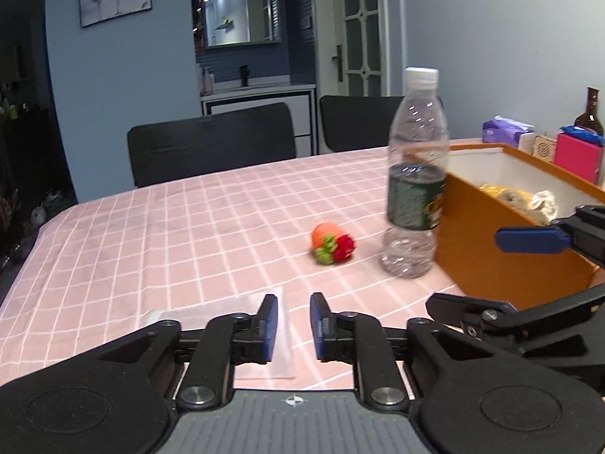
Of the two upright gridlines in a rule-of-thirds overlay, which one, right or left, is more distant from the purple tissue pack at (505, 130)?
left
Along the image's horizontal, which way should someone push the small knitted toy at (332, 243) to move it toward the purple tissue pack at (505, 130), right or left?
right
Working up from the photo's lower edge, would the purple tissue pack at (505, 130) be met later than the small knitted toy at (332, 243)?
yes
